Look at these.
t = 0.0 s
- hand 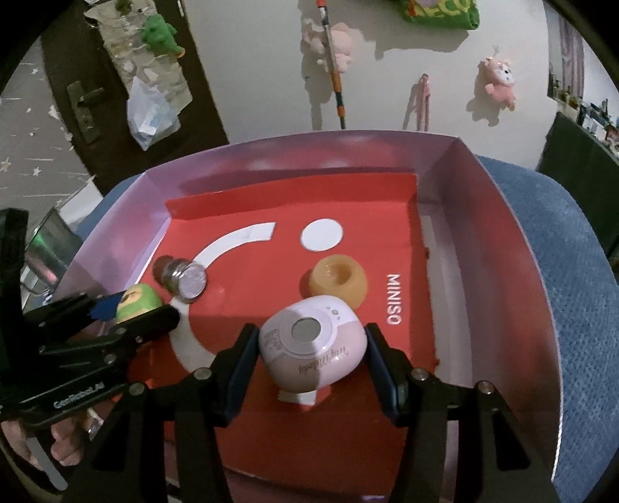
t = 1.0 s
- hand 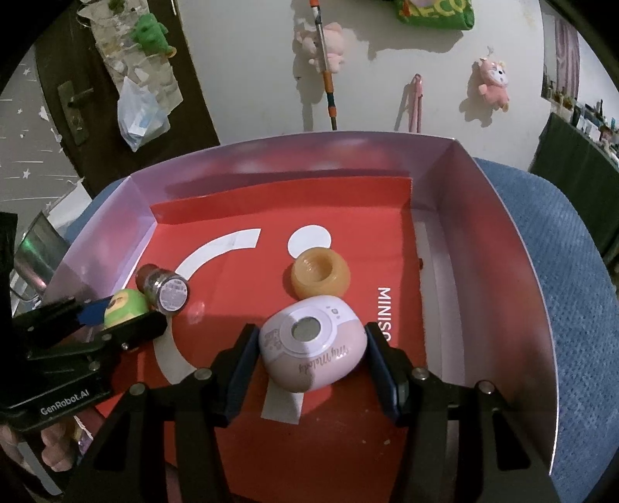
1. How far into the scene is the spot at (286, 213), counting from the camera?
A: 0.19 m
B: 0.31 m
A
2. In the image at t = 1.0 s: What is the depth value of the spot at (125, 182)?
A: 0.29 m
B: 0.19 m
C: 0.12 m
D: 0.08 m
B
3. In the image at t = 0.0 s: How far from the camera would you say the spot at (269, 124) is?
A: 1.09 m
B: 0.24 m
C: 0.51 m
A
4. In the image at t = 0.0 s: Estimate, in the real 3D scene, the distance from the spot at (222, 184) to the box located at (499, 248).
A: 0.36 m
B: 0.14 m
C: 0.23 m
C
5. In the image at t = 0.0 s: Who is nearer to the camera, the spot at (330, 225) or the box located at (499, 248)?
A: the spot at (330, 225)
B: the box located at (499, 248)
B
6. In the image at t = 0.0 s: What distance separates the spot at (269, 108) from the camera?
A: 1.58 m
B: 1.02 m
B
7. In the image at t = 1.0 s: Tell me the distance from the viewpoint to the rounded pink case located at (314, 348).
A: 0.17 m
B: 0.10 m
B
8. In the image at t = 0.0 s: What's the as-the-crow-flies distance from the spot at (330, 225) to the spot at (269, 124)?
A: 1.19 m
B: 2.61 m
A
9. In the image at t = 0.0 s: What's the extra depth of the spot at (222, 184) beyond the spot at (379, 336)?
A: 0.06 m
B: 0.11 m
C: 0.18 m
B
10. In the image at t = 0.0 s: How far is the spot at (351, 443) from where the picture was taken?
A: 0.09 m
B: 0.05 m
A
